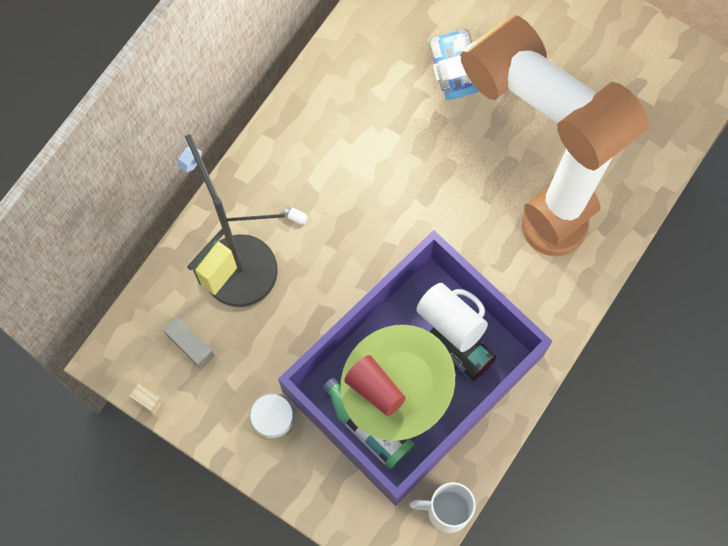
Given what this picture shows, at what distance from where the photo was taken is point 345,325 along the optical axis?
2.282 m

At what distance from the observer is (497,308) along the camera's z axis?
91.74 inches

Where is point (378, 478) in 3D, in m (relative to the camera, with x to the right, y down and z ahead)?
(0.025, 0.360, 2.191)

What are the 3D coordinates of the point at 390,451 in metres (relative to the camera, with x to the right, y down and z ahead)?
(0.048, 0.322, 2.259)

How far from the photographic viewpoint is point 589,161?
1.964 m

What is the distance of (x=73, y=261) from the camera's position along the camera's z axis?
7.551 feet

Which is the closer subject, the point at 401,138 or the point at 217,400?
the point at 217,400

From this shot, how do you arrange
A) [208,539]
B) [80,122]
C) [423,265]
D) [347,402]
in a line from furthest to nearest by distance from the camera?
[208,539], [423,265], [347,402], [80,122]

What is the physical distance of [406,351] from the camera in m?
2.296

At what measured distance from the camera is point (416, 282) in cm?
241.6

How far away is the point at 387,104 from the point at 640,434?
40.65 inches

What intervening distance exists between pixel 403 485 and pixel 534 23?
3.308 feet

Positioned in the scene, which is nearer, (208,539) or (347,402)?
(347,402)

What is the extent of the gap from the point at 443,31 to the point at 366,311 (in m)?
0.637

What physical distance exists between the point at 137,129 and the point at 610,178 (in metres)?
0.929

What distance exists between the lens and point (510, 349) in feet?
7.800

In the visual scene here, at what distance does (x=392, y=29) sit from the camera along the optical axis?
2576 millimetres
